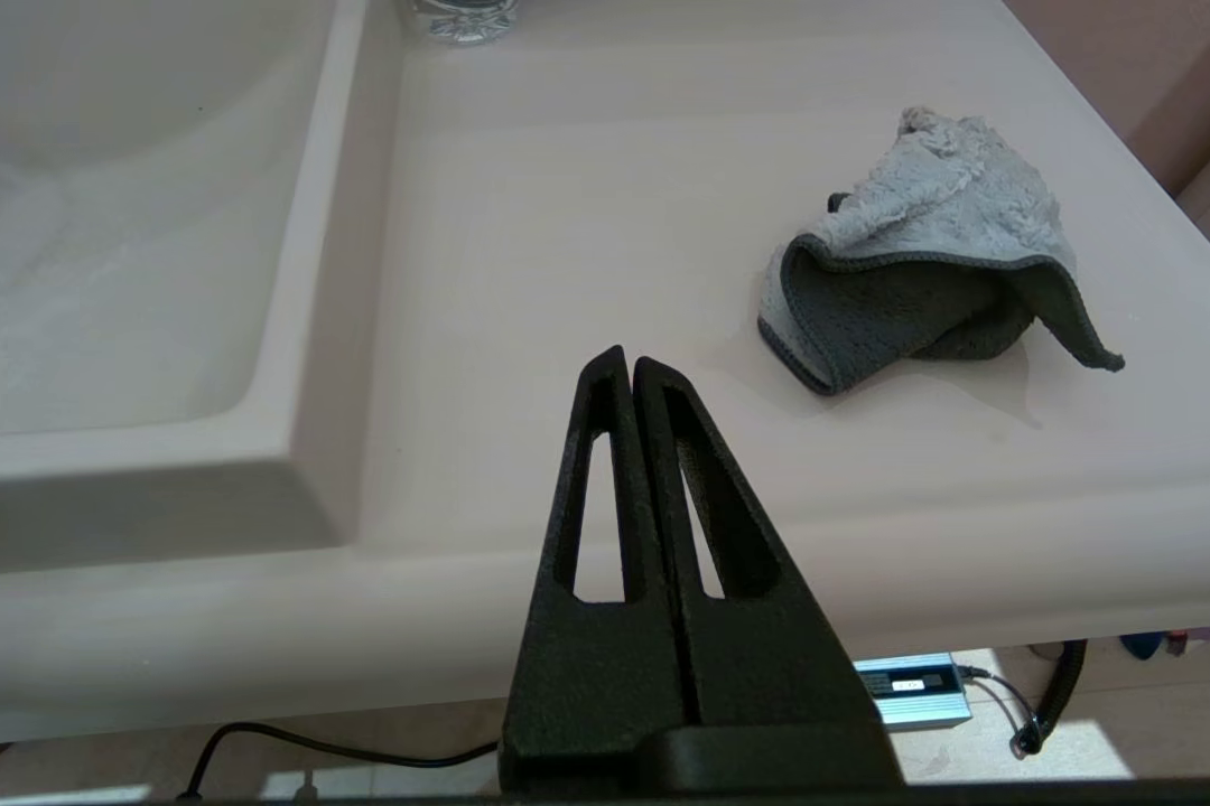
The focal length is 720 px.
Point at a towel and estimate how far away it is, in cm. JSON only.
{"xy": [927, 270], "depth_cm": 25.6}
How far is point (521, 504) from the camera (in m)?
0.247
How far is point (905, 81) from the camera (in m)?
0.378
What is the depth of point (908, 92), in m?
0.372
